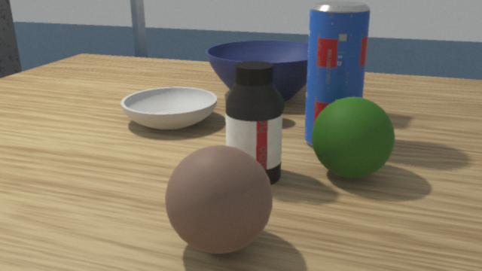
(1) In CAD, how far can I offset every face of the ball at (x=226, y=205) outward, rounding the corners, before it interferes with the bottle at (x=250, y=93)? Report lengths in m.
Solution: 0.05 metres.
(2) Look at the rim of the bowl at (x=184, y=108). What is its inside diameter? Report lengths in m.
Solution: 0.10 metres.
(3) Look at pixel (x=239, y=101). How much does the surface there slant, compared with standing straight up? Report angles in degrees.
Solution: 28°.
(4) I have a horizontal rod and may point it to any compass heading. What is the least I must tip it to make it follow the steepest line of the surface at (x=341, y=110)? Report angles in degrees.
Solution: 34°.
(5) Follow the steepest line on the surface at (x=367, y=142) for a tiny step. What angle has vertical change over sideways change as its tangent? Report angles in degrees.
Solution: 77°.
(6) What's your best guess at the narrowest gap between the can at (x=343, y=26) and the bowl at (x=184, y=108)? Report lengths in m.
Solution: 0.10 metres.
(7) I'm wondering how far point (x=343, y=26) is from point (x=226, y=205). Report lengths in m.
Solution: 0.22 metres.
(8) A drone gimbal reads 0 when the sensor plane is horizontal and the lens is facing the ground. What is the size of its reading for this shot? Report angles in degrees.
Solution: 69°.
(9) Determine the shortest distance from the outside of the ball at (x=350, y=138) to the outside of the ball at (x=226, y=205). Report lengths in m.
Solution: 0.08 metres.
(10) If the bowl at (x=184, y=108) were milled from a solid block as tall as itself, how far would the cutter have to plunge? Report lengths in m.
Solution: 0.02 metres.
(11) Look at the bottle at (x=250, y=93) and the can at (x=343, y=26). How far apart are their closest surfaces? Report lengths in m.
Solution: 0.06 metres.
